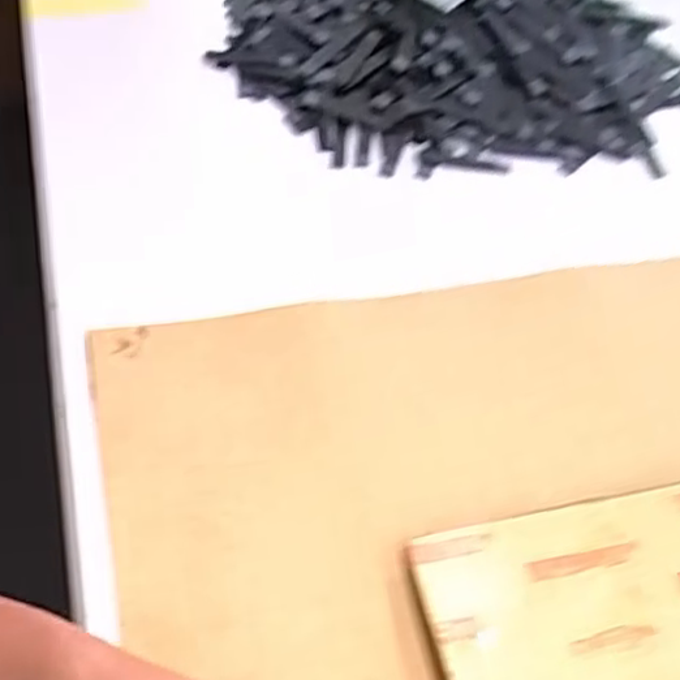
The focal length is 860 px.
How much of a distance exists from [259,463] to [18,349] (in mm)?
2061

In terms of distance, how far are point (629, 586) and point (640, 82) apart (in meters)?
0.357

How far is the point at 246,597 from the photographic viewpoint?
14.79 inches

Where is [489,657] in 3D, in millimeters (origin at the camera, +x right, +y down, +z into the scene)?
(63, 134, 358)

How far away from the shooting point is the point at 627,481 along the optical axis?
414 mm

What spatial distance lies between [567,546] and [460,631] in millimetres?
67

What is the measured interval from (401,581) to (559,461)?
0.101 meters

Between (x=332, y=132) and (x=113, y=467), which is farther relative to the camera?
(x=332, y=132)

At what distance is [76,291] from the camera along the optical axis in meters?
0.588

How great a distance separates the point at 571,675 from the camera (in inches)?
14.01

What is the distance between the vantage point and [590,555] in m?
0.389

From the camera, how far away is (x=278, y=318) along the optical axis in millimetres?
462

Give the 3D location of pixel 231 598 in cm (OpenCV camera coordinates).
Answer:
(-4.8, 11.5, 37.4)

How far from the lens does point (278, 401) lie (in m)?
0.430

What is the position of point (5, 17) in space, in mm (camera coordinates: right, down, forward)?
(-563, -541, 1460)

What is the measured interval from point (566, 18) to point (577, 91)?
0.225 feet

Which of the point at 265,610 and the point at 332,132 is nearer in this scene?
the point at 265,610

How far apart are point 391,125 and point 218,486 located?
0.870 ft

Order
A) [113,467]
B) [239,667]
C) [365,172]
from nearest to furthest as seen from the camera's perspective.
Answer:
[239,667]
[113,467]
[365,172]

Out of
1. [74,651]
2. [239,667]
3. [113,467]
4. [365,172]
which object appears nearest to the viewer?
[74,651]

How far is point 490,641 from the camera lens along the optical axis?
36.2 cm

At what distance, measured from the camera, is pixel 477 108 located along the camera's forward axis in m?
0.554

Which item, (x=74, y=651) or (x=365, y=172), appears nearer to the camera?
(x=74, y=651)
